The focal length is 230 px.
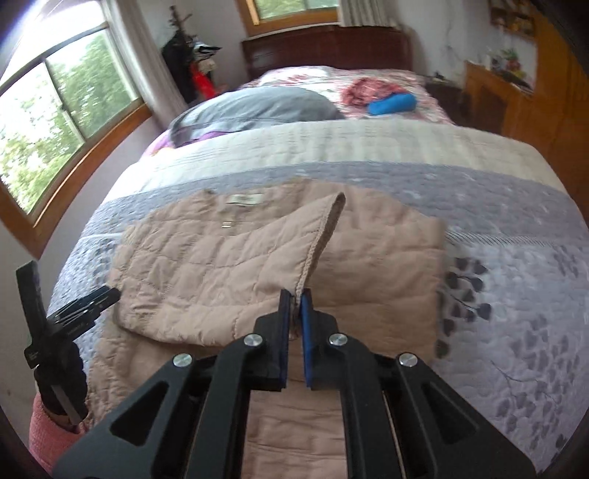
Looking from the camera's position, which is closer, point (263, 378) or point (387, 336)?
point (263, 378)

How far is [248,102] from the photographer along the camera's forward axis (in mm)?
752

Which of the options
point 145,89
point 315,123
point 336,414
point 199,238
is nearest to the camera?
point 336,414

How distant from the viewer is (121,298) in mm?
235

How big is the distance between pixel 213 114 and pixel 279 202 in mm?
731

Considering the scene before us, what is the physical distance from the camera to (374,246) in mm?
234

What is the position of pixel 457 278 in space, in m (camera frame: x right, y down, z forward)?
(0.198, 0.045, 0.219)

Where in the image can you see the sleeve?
[313,243]

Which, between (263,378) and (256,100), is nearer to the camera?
(263,378)

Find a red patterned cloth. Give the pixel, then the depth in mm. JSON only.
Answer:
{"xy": [368, 88], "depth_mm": 1095}

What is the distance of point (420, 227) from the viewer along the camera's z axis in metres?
0.23

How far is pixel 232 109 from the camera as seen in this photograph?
76.7 cm

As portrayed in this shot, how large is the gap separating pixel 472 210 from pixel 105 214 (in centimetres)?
89.5

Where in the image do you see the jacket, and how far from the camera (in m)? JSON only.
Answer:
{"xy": [191, 258], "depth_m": 0.275}

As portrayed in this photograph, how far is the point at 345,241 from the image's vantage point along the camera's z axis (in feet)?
0.81

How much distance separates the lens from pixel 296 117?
708 millimetres

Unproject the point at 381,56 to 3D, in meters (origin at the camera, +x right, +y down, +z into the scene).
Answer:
(0.866, -1.854, 1.567)

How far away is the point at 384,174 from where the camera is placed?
1.120 feet

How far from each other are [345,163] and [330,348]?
0.36m

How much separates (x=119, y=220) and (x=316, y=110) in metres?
0.74
